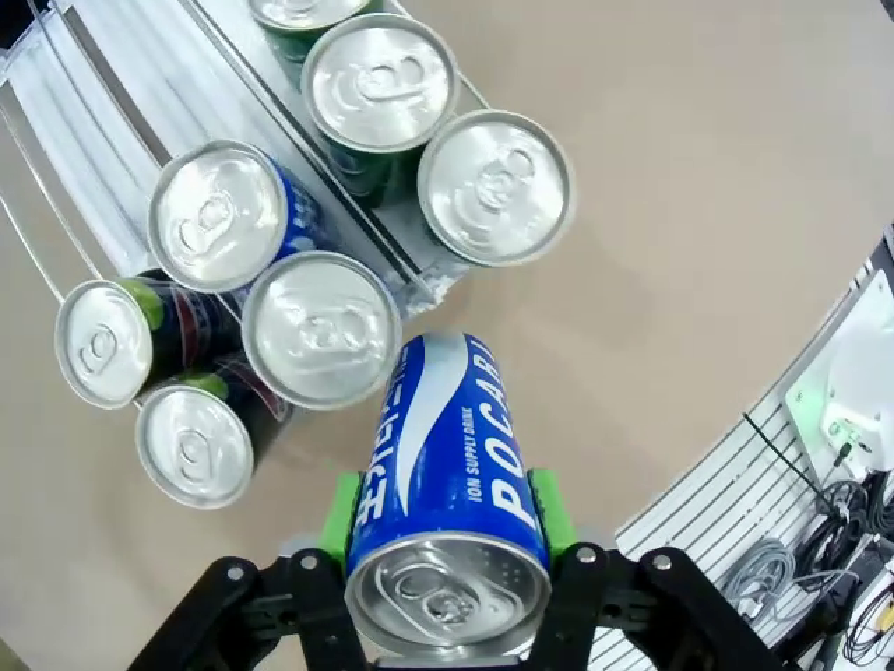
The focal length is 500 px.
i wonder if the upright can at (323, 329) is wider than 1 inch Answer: yes
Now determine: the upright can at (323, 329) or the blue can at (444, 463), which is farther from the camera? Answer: upright can
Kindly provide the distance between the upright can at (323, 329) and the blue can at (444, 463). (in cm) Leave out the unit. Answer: 7
